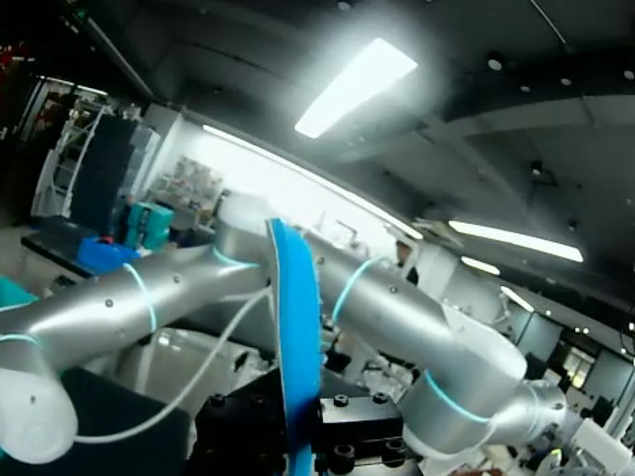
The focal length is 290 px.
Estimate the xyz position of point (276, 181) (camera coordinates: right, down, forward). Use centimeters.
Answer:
(-73.6, -104.0, 510.7)

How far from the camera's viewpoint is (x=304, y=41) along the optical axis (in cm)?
255.6

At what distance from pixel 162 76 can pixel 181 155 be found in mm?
1603

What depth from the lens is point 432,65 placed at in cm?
205.2

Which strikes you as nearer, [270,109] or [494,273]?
[270,109]

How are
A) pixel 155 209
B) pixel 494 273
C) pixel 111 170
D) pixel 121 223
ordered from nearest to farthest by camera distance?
pixel 111 170
pixel 121 223
pixel 155 209
pixel 494 273

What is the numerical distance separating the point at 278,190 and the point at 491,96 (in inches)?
154.82

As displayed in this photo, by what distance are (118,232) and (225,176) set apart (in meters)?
3.531

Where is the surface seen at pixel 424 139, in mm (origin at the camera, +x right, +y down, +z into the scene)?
(1187, -1118, 2918)

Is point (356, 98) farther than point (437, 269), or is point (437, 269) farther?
point (437, 269)

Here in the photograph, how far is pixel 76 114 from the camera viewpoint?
2821mm

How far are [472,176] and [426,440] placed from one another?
3835 mm

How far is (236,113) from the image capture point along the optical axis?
4863mm

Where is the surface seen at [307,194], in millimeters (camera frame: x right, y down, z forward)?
(-179, -793, 5206)

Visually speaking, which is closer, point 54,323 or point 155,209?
point 54,323

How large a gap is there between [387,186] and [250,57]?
3.380m

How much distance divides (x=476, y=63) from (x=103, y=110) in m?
4.282

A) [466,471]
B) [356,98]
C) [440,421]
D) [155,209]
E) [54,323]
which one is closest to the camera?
[54,323]

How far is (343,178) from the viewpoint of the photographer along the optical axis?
17.150ft

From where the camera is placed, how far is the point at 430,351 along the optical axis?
0.991 ft

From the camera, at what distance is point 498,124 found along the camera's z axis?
1.849 meters

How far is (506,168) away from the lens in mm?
2851

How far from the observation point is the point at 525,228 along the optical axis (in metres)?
3.503
